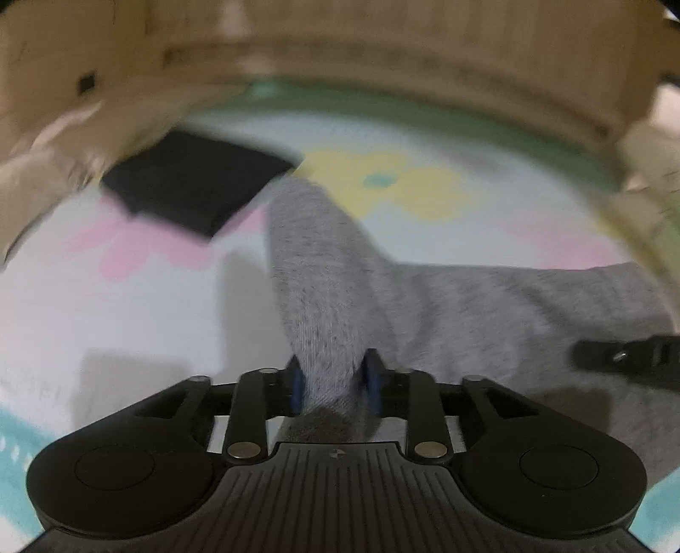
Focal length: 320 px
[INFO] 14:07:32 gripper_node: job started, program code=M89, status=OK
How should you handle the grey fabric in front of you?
Grip it gently and lift slowly.
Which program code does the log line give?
The program code is M89.
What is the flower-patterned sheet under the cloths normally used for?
It is normally used to cover a bed or mattress.
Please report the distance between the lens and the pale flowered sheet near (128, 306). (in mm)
219
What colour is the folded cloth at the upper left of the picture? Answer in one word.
Black
